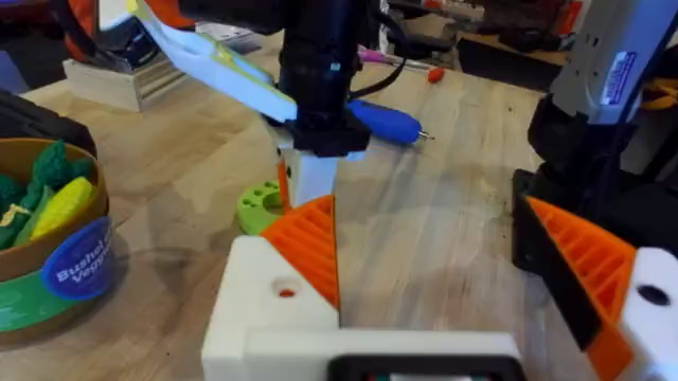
By my estimate, the spot at pixel x=203, y=328 is 30.5 centimeters from the camera.
For the spot at pixel x=456, y=174 versus the spot at pixel x=449, y=254, the deeper object is the spot at pixel x=456, y=174.
Relative to the camera, the spot at pixel x=469, y=162 is deeper than the spot at pixel x=532, y=291 by 18.6 centimeters.
In camera coordinates, the spot at pixel x=239, y=275 has a depth of 13.6 centimeters.
Seen from the camera, the spot at pixel x=48, y=258 lies at a depth of 24.3 centimeters.
